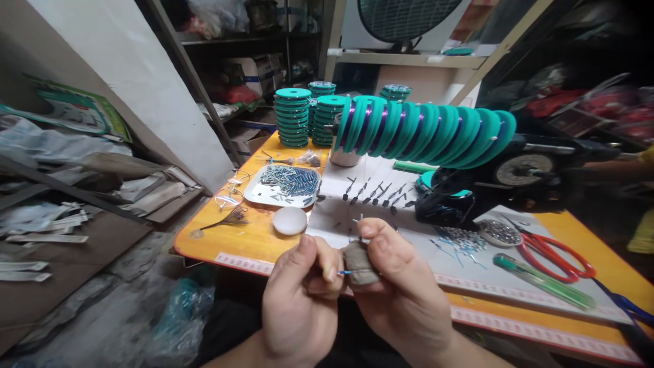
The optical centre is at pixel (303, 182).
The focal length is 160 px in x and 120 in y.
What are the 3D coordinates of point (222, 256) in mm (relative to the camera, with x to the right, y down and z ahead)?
(-117, 143, 236)

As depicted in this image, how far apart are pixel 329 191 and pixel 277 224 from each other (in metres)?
0.124

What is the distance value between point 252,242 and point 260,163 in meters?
0.234

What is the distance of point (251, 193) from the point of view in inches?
12.82

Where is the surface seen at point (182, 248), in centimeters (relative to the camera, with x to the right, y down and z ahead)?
(-18.2, 13.2, 24.5)

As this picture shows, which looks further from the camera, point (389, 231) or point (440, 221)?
point (440, 221)

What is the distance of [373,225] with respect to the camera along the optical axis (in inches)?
5.11

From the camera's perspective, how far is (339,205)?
29.3 cm

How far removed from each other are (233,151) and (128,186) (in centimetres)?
57.3

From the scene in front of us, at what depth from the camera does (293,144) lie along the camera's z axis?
1.466 feet

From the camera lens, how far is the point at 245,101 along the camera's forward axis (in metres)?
1.024

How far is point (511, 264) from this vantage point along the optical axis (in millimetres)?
220

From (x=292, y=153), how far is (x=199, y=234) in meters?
0.312

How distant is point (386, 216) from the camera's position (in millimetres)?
278

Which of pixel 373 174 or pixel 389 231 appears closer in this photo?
pixel 389 231

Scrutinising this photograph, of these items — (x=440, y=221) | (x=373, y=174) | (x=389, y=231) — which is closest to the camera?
(x=389, y=231)

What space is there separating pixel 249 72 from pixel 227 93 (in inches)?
9.25

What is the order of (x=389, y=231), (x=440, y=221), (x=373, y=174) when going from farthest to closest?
1. (x=373, y=174)
2. (x=440, y=221)
3. (x=389, y=231)

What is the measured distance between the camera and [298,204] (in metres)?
0.307

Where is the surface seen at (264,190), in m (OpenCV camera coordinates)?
(-0.079, 0.021, 0.334)

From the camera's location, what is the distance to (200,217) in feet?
0.931

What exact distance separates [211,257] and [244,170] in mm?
229
